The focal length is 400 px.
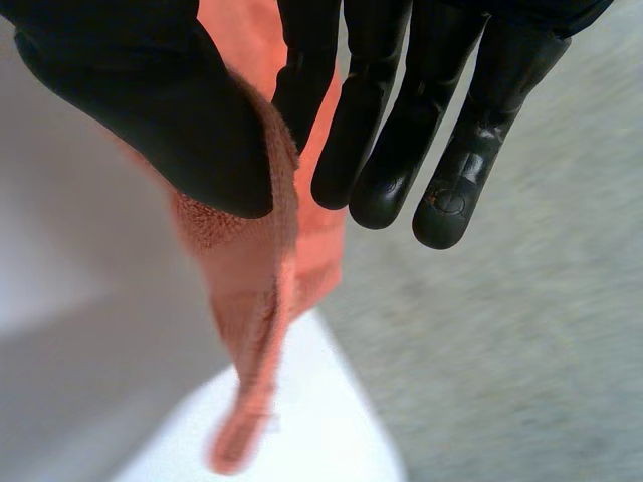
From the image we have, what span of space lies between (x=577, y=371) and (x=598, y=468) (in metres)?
0.14

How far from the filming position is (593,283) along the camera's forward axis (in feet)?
1.77

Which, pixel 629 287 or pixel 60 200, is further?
pixel 629 287

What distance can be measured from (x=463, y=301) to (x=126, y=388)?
0.46m

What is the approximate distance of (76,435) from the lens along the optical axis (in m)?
0.28

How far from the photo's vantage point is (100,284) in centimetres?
34.2

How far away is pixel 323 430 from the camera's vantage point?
0.52 metres

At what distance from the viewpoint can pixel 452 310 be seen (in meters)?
0.60

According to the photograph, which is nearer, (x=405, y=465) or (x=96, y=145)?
(x=96, y=145)

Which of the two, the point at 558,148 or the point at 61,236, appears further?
the point at 558,148

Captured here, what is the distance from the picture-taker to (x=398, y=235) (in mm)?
608

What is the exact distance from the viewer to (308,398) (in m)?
0.54

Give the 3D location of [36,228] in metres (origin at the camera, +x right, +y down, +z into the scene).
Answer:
(-0.229, -0.008, 0.319)

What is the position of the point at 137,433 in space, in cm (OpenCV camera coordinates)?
(-14.3, 15.5, 31.0)

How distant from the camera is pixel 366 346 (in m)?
0.64

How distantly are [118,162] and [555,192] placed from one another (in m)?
0.56

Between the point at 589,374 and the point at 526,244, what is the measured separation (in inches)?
7.92

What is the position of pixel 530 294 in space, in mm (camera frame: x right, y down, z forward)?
(305, 82, 563)

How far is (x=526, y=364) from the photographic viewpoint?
573 mm

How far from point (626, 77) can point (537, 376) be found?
421 millimetres

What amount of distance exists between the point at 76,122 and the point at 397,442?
0.63m
